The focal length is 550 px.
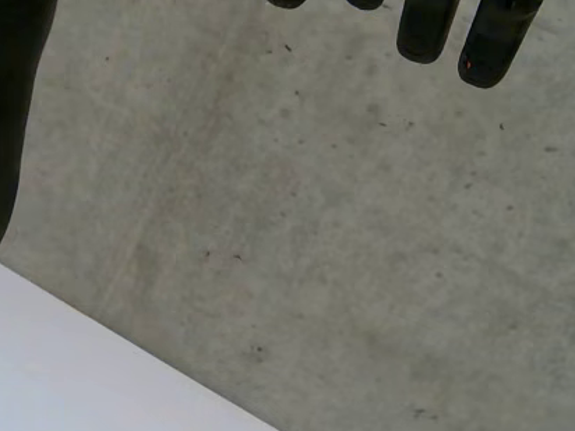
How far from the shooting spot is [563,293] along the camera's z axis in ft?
2.044

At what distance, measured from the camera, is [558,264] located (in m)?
0.622

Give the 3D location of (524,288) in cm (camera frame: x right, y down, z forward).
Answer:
(26.4, 8.1, 63.0)

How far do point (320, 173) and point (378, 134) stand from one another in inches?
3.24

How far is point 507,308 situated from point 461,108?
0.233 m

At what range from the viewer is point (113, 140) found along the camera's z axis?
2.306ft

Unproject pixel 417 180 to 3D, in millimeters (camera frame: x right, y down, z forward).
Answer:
(150, -41, 643)

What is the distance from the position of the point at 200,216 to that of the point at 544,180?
402 mm

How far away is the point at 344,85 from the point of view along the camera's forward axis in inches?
25.61

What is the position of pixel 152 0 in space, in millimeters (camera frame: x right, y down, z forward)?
(-172, -274, 683)

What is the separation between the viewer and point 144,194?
27.56 inches

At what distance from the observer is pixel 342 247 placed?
0.662m

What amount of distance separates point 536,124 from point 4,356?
62.5cm

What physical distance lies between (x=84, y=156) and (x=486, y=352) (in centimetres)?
55.0

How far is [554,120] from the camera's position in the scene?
24.15 inches

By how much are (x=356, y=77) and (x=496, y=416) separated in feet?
1.384

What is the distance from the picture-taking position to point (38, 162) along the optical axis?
2.369 feet

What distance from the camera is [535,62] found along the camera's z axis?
2.012 feet
